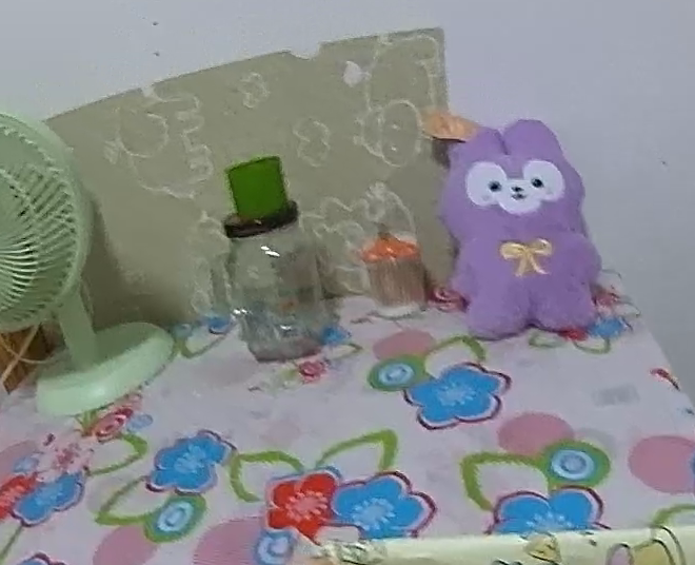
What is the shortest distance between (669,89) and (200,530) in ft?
2.006

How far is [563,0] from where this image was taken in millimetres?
599

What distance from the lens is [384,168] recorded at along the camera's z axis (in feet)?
2.268

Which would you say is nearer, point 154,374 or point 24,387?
point 154,374

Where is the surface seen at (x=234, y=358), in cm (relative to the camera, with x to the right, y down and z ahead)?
(-11.6, 7.4, 65.1)

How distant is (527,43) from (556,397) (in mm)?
371

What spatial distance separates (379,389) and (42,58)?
55.6cm

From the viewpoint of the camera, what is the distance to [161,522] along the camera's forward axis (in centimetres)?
43.1

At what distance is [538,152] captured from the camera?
610 mm

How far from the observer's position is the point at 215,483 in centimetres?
46.1

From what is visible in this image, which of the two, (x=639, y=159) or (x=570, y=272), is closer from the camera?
(x=570, y=272)

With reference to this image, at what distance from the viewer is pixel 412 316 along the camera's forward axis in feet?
2.154

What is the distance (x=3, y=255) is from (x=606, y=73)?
60.2cm

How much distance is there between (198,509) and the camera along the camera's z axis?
1.430ft

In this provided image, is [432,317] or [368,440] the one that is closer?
[368,440]

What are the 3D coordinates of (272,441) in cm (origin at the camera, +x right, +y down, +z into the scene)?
(-6.1, 12.1, 49.7)

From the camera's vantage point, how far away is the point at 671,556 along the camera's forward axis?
0.203m

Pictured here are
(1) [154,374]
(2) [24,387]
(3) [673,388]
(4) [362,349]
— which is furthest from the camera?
(2) [24,387]

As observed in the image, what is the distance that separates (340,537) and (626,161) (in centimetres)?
49.9

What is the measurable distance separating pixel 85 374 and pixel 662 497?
0.567 metres

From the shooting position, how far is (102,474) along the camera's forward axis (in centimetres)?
50.5

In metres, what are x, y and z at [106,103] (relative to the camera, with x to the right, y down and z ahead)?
(-0.280, -0.213, 0.696)

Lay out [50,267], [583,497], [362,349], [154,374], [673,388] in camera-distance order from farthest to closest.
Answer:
1. [154,374]
2. [362,349]
3. [50,267]
4. [673,388]
5. [583,497]
